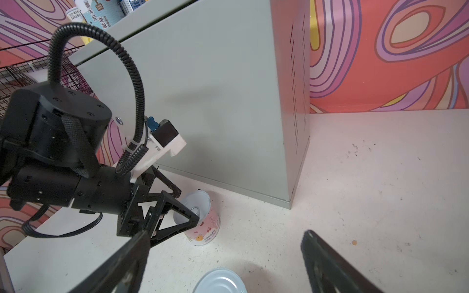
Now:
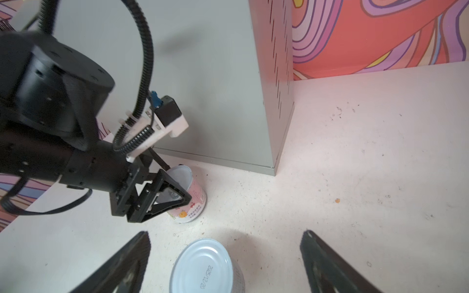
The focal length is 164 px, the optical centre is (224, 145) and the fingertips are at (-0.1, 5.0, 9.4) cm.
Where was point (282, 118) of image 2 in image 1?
[298, 153]
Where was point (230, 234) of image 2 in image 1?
[245, 265]
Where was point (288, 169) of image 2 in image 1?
[303, 204]
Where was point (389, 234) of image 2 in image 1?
[410, 286]
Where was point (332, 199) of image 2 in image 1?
[348, 240]
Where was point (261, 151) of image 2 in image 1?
[276, 183]
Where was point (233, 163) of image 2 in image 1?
[249, 192]
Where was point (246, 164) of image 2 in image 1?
[261, 194]
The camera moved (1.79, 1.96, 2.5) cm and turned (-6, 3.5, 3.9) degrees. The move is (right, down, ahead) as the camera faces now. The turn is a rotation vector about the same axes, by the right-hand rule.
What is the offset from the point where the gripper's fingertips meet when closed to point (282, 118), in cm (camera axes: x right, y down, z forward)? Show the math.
In image 1: (298, 153)
Lens distortion: small, but non-square pixels can throw off triangulation
Depth ≈ 31.5 cm
Right of the camera ≈ 11.1 cm
Down from the camera ≈ -5.0 cm
From the fingertips = (right, down, depth) - fingertips = (11.1, -5.0, 31.5) - (-0.1, 5.0, 9.4) = (11.2, -10.0, 22.1) cm
Between the fingers? no
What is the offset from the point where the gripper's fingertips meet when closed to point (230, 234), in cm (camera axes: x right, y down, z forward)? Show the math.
In image 1: (245, 265)
Lens distortion: small, but non-square pixels can throw off triangulation
Depth ≈ 26.3 cm
Right of the camera ≈ 1.0 cm
Down from the camera ≈ 13.2 cm
From the fingertips = (right, down, depth) - fingertips = (1.0, 13.2, 26.3) - (-0.1, 5.0, 9.4) = (1.1, 8.2, 16.9) cm
Between the fingers? no
